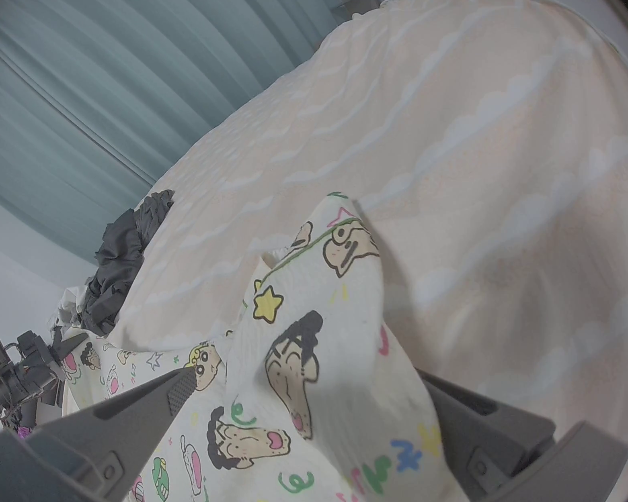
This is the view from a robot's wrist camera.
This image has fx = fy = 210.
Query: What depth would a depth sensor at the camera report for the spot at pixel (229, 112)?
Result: The camera is 1.052 m from the spot at pixel (229, 112).
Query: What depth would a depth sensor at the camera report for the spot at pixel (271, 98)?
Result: The camera is 0.572 m from the spot at pixel (271, 98).
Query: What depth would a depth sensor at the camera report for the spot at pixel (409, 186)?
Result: The camera is 0.137 m from the spot at pixel (409, 186).
